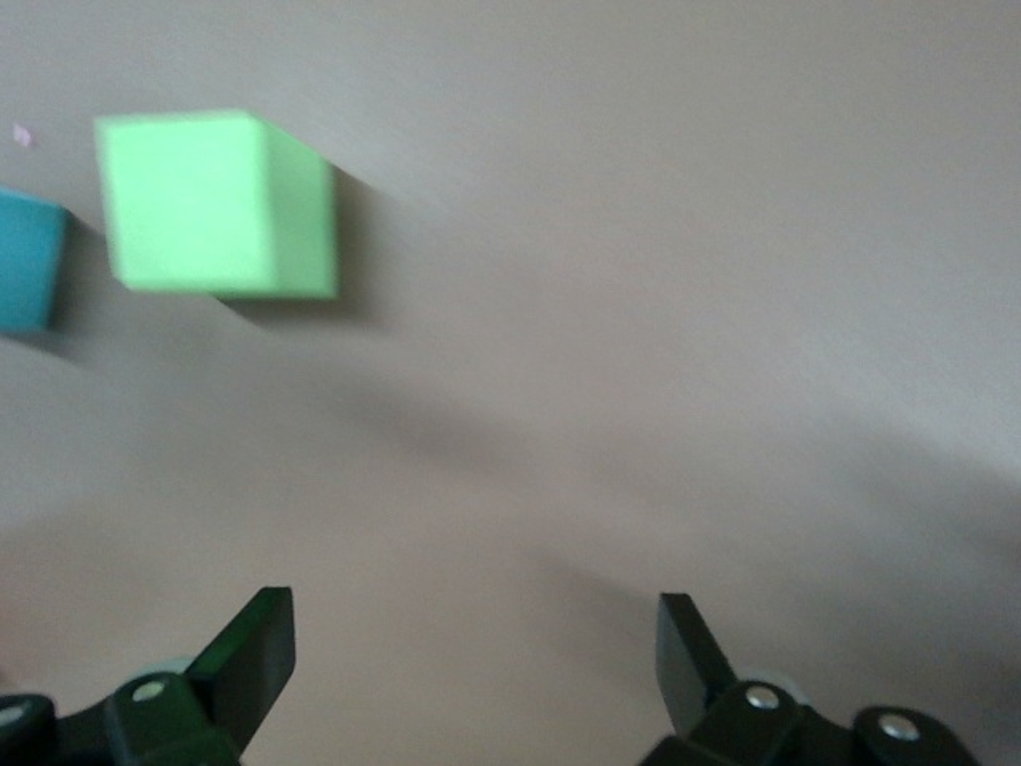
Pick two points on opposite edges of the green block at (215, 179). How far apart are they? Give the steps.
Physical size ≈ 6.4 cm
Endpoints: (213, 112), (220, 297)
Size in pixels = √((220 - 213)² + (297 - 112)²) = 185 px
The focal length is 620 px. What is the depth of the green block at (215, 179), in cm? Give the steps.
Distance = focal length · physical size / size in pixels = 620 · 6.4 / 185 = 21.4 cm
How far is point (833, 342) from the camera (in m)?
0.259
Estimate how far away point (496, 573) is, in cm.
28.8
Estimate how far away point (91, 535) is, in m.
0.309
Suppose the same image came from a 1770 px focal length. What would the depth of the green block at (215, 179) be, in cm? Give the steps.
Distance = focal length · physical size / size in pixels = 1770 · 6.4 / 185 = 61.2 cm
